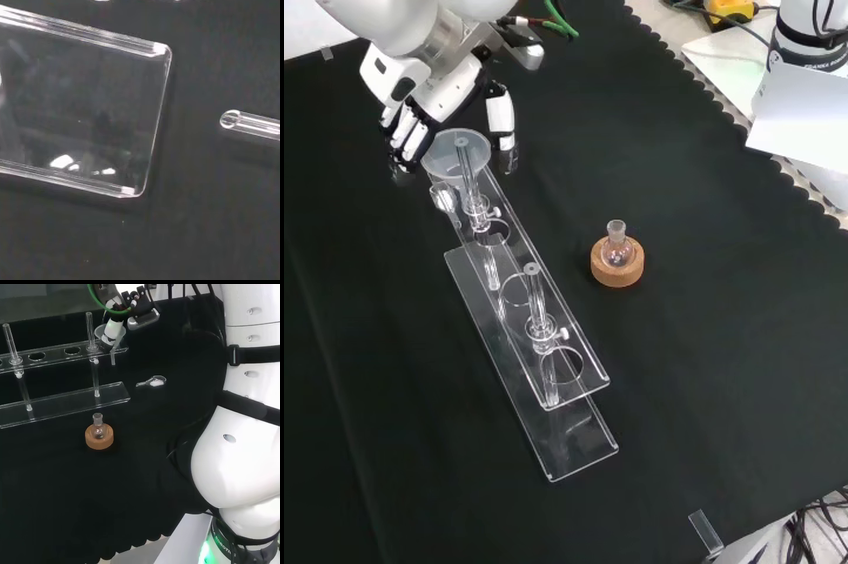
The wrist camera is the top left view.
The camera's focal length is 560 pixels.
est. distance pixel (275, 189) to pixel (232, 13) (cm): 11.5
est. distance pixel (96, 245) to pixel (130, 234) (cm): 1.9
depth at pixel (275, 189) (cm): 31.8
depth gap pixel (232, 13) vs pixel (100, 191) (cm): 4.7
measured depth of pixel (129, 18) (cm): 34.4
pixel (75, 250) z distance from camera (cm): 29.5
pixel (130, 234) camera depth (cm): 30.0
